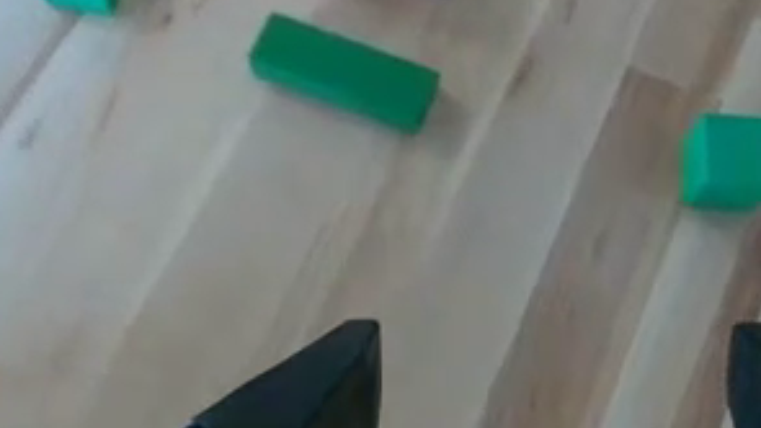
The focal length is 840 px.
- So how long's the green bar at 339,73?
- 78 mm
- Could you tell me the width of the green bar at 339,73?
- 29 mm
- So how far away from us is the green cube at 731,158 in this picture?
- 327 mm
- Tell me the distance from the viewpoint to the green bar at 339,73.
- 343 mm
